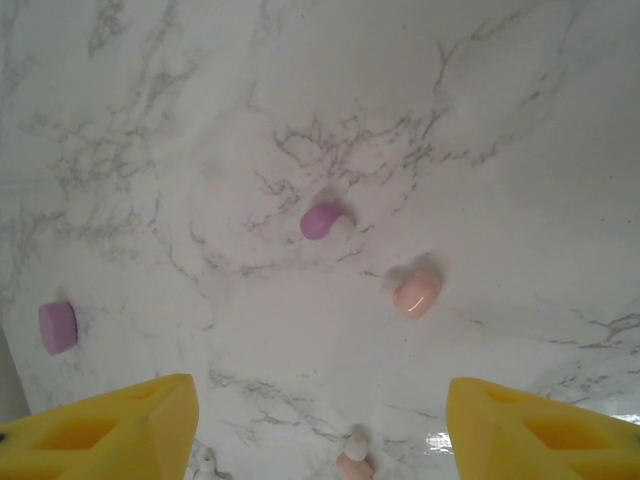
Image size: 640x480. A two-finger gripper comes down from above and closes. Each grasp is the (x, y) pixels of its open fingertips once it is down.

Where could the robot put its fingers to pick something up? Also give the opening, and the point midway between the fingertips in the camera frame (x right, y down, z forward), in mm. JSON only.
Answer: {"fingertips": [[391, 261], [454, 324]], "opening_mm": 37, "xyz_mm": [43, 22, 169]}

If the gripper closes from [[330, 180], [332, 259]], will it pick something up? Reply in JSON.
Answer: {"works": true}

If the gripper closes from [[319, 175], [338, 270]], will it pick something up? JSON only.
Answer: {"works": true}

